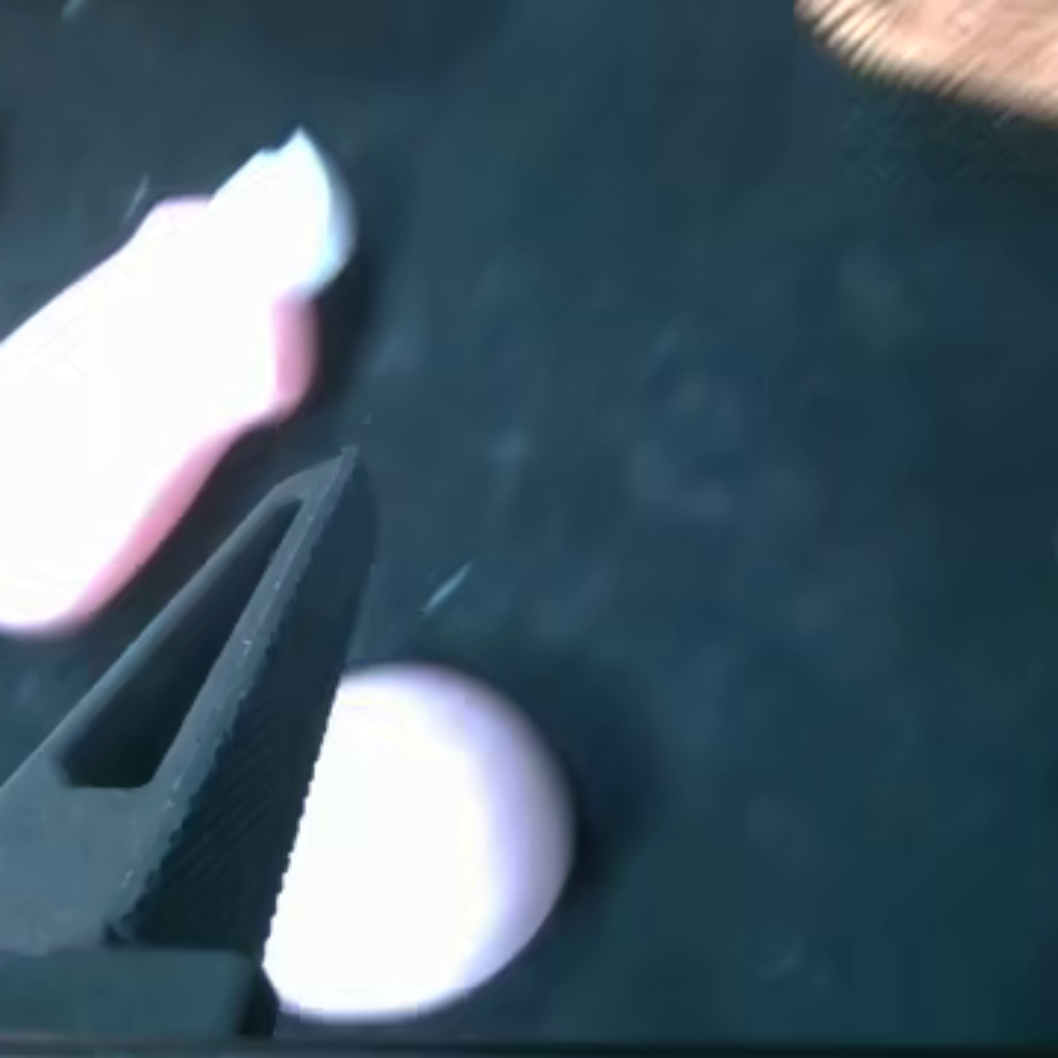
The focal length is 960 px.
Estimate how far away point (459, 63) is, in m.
0.22
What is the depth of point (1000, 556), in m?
0.20
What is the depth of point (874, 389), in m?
0.21
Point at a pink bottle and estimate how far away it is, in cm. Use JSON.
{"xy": [95, 412], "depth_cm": 20.4}
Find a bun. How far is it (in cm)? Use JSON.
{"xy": [415, 853], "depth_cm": 17.7}
